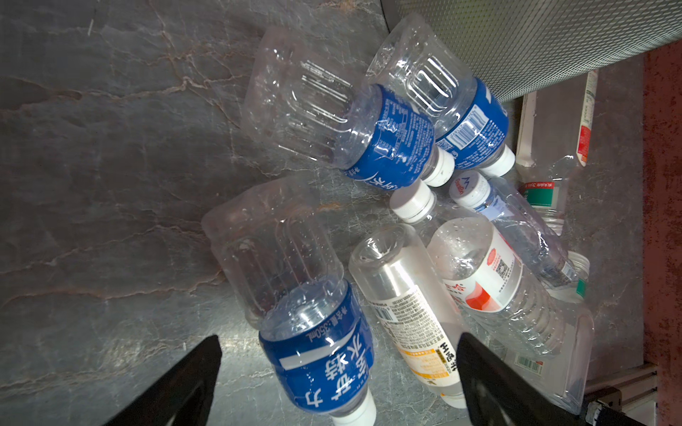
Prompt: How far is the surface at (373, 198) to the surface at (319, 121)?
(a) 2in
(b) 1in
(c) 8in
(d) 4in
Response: d

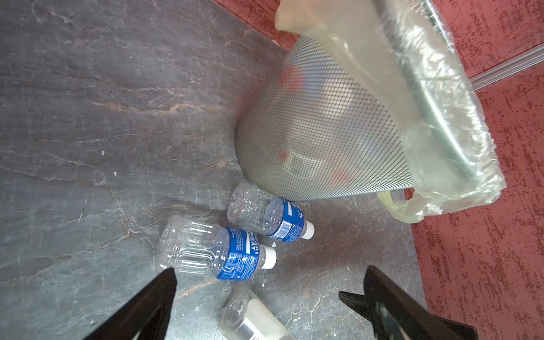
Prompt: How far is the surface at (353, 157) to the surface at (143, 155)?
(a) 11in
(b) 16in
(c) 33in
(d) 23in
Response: a

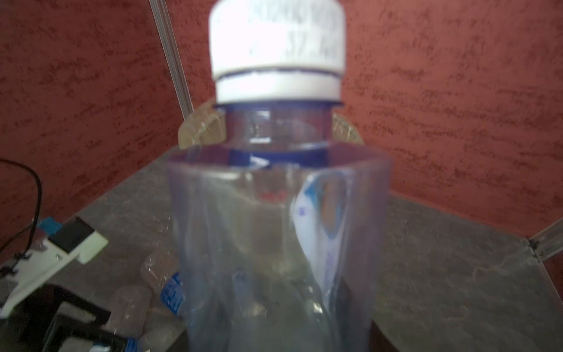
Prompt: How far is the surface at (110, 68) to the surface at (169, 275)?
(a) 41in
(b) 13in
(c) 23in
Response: c

